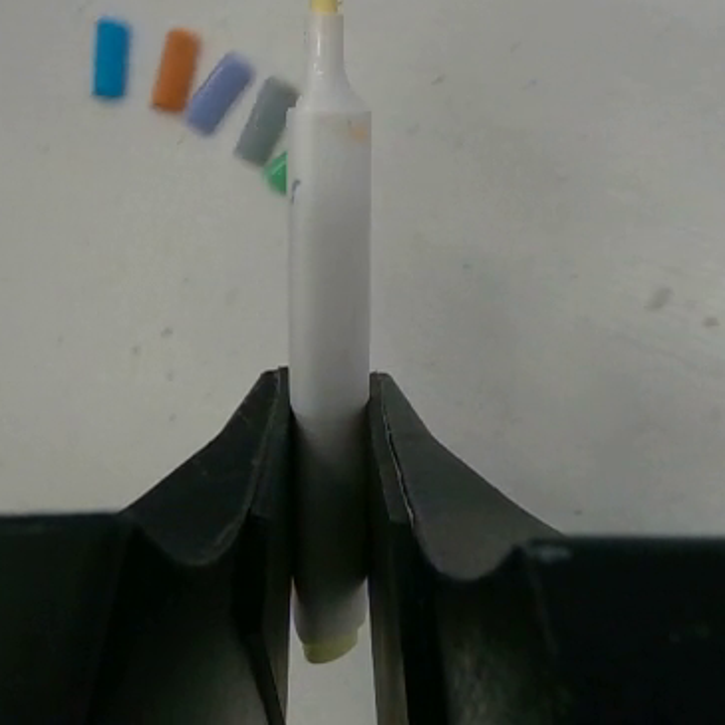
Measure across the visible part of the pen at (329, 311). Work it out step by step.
Physical size ≈ 1.2 cm
Endpoints: (289, 311), (368, 311)
Size in the image = 368 − 289 = 79 px
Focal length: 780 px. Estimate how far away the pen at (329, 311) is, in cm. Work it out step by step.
Depth = focal length × physical size ÷ size in the image = 780 × 1.2 ÷ 79 = 11.8 cm
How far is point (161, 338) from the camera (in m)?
0.292
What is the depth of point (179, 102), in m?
0.300
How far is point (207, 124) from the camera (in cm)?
29.4
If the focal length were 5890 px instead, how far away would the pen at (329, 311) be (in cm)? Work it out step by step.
Depth = focal length × physical size ÷ size in the image = 5890 × 1.2 ÷ 79 = 89.5 cm
